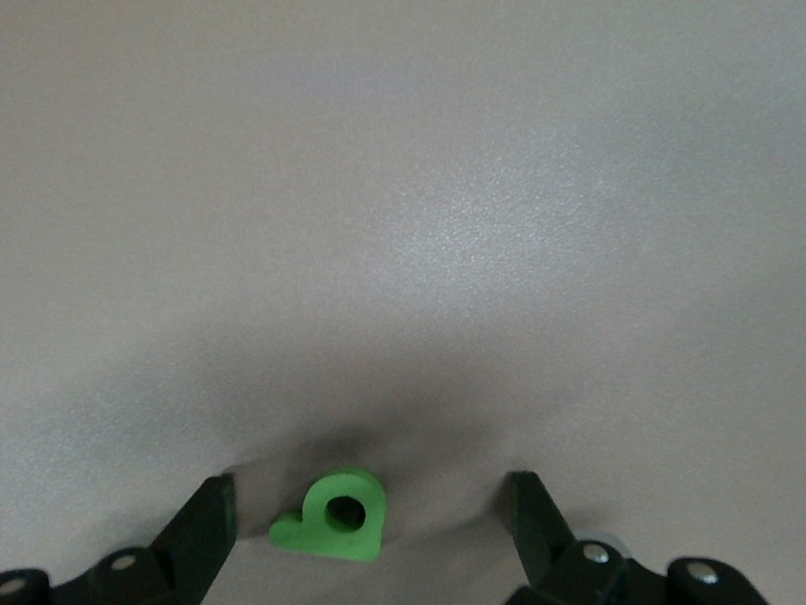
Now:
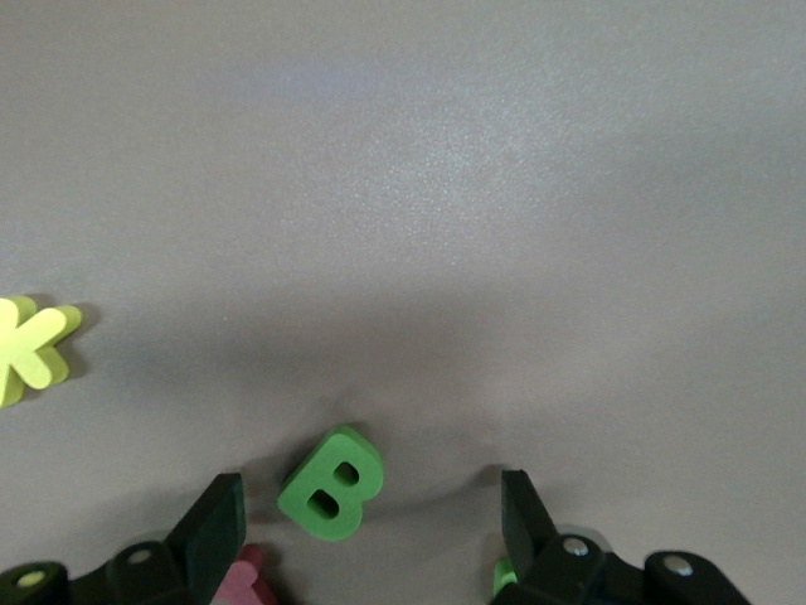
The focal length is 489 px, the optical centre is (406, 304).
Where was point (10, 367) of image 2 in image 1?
out of view
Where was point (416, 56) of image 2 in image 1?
[681, 478]
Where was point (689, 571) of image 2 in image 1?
on the gripper
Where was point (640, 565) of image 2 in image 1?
on the gripper
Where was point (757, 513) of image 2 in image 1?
out of view
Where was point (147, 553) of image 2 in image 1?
on the gripper
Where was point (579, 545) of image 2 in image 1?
on the gripper
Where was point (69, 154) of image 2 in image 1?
out of view
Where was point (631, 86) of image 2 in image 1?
out of view
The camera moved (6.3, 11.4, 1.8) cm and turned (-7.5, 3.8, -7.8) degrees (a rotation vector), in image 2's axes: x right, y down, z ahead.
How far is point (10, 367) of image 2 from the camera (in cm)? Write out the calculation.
In image 1: out of view, so can't triangulate
Depth by eye ≈ 13.5 cm
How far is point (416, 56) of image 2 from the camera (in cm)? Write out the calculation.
In image 1: (681, 478)
Lens distortion: small
With the camera's turn undone = (681, 478) rotated by (7.5, -3.8, 7.8) degrees = (610, 435)
Parallax in y = 435 − 56 = 379 px
Pixels from centre = 435 − 304 = 131 px
Depth = (focal length × move down − pixels from centre × move ahead) / parallax = (489 × 11.4 − 131 × 1.8) / 379 = (5574.6 − 235.8) / 379 = 5338.8 / 379 = 14.1 cm
